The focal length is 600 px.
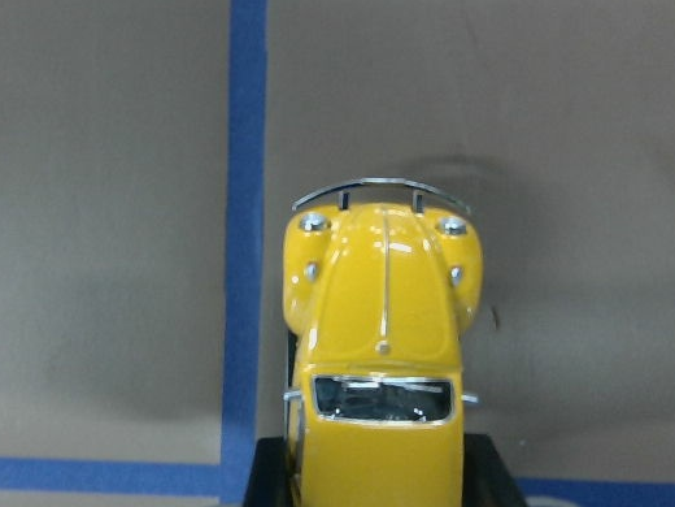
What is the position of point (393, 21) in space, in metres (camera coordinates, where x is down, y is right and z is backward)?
(-0.065, 0.016, -0.171)

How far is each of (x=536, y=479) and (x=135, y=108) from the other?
160 mm

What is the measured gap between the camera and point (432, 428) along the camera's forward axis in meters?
0.126

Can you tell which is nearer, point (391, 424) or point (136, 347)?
point (391, 424)

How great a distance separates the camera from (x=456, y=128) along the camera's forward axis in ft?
0.568

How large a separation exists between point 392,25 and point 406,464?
0.117 meters

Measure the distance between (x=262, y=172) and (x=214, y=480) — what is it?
9.3 cm

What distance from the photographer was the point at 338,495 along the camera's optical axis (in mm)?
127

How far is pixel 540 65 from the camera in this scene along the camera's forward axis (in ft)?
0.566

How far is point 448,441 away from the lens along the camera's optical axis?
0.126m

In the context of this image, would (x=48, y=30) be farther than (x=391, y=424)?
Yes

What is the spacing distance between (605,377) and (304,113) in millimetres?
117

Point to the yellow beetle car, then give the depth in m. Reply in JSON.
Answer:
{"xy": [379, 363], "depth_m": 0.130}

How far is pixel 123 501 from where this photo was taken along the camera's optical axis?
0.587ft

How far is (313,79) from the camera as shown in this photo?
6.75 inches

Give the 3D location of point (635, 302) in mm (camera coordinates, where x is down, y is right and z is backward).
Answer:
(14, 87, -178)

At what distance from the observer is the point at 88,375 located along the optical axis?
6.93 inches
